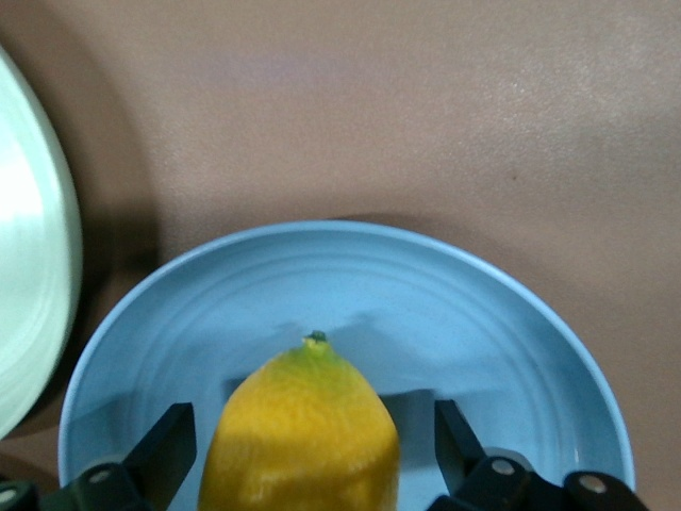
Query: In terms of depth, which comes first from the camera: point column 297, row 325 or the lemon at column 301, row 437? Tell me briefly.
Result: the lemon at column 301, row 437
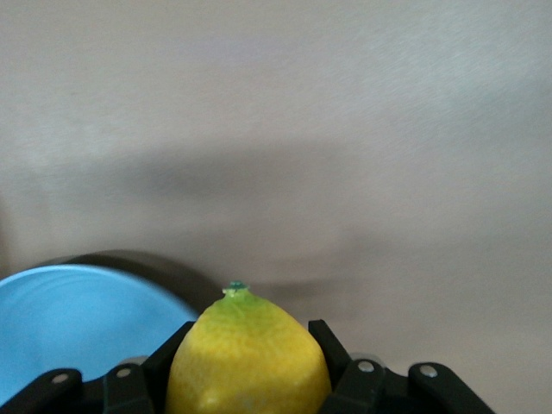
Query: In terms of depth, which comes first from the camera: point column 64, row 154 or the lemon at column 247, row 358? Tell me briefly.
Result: the lemon at column 247, row 358
